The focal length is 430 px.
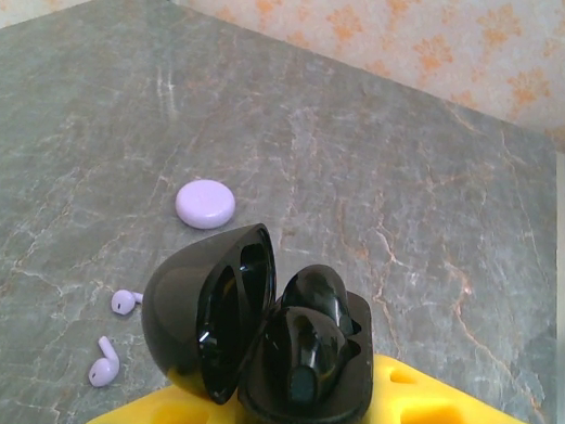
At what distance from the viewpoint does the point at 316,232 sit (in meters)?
0.37

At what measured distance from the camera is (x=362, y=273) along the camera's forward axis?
0.35 meters

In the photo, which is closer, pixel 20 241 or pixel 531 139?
pixel 20 241

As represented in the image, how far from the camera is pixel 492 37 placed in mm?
573

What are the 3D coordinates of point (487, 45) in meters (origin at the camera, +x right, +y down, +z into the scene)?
(0.284, -0.231, 0.581)

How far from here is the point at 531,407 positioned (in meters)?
0.28

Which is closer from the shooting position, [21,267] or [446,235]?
[21,267]

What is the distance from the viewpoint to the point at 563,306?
0.35 m

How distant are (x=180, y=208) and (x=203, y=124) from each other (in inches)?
5.92

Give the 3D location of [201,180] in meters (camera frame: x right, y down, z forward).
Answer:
(-0.070, -0.027, 0.374)

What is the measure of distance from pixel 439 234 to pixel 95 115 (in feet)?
1.21

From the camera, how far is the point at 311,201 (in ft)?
1.32

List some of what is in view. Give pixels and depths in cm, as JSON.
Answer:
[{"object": "black charging case", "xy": [202, 316], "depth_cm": 6.0}, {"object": "round lavender case", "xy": [205, 203], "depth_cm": 35.4}, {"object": "desk", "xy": [413, 180], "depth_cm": 44.8}]

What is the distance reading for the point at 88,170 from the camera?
392 millimetres

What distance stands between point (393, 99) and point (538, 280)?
30.7cm

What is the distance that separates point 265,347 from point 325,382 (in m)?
0.01

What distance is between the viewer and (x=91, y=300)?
0.30 meters

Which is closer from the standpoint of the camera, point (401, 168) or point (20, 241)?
point (20, 241)
